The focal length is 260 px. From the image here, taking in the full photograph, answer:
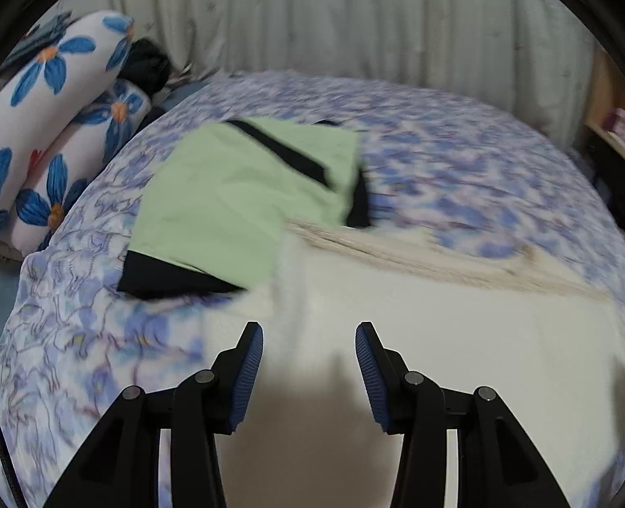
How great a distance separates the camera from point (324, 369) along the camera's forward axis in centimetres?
16.8

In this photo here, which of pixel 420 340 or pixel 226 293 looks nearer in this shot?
pixel 420 340

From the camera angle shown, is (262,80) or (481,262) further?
(262,80)

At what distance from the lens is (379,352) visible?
9.0cm

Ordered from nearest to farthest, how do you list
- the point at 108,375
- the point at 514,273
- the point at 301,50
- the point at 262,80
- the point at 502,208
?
the point at 108,375
the point at 514,273
the point at 502,208
the point at 262,80
the point at 301,50

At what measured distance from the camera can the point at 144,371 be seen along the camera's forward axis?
0.561ft

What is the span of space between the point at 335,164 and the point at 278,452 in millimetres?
294

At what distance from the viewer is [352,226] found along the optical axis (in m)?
0.258

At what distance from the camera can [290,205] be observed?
28.1 cm

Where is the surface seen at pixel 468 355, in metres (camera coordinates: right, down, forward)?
(0.133, 0.084, 0.173)

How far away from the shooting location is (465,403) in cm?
6.4

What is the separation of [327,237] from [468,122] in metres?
0.671

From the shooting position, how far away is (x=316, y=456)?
0.126 meters

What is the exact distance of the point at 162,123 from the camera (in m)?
0.503

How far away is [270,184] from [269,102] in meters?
0.403

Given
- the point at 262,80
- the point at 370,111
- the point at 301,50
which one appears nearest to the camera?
the point at 370,111

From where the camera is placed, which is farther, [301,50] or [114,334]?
[301,50]

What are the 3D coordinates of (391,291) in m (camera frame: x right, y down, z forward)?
(0.068, 0.032, 0.210)

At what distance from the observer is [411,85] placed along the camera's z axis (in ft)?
2.956

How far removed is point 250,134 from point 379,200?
8.31 inches

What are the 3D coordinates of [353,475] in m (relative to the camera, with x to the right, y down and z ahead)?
(0.028, 0.143, 0.117)

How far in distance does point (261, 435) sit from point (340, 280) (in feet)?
0.441

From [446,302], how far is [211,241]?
23.1 centimetres
